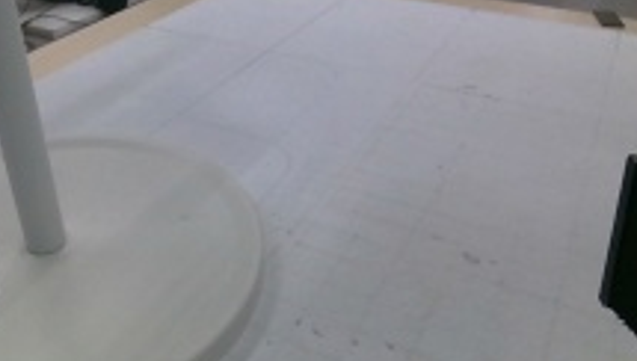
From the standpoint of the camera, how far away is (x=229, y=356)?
26.4 cm

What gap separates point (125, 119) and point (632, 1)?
2.982 m

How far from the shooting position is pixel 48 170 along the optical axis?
273 mm

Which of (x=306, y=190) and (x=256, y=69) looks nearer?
(x=306, y=190)

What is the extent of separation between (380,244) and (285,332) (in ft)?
0.264

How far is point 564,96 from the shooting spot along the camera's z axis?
1.635ft

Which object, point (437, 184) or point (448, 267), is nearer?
point (448, 267)

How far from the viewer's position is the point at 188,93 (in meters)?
0.476

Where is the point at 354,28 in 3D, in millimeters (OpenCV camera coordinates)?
(32, -146, 614)

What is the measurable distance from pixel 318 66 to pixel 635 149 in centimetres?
23.3

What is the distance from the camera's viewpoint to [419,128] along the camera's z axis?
0.445 metres

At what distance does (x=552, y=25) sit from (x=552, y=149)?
26.4cm

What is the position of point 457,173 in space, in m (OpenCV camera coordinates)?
(0.081, -0.005, 0.398)

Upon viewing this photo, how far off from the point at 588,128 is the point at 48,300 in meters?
0.361

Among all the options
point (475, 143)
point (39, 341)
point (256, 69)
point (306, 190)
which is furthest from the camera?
point (256, 69)

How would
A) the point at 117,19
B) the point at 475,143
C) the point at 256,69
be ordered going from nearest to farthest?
the point at 475,143 < the point at 256,69 < the point at 117,19

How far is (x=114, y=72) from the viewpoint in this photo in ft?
1.655

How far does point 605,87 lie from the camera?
51.6 cm

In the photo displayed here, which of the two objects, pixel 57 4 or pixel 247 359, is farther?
pixel 57 4

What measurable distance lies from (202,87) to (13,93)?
0.815 ft

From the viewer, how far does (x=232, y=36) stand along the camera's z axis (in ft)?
1.916

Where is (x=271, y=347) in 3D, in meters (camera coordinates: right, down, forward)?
(-0.021, 0.069, 0.270)

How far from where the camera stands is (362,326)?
285 millimetres
